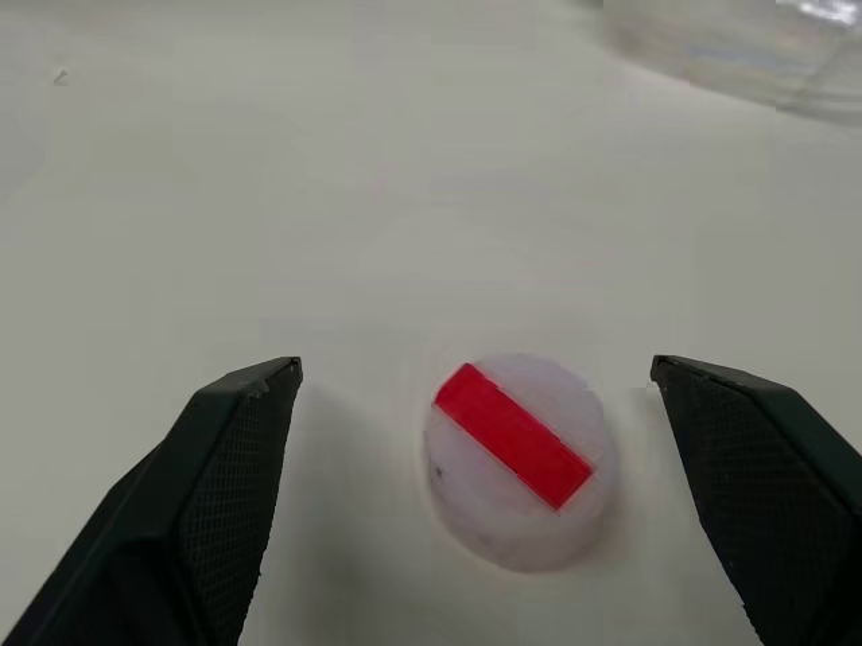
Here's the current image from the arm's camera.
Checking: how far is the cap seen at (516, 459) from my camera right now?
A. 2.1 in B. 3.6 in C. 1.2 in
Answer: B. 3.6 in
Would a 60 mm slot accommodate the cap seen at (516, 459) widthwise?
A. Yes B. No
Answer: A. Yes
